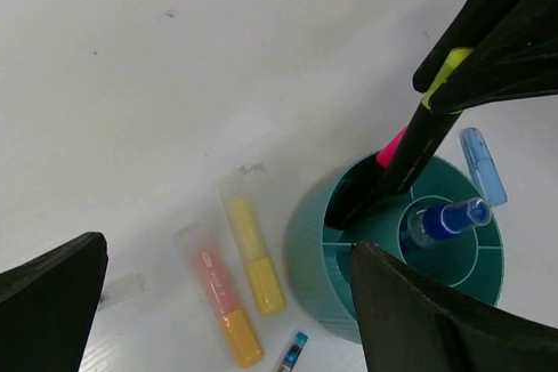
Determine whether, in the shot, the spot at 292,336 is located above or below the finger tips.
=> below
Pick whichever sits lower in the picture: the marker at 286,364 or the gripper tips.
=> the marker at 286,364
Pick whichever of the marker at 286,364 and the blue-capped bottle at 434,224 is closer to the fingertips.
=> the blue-capped bottle
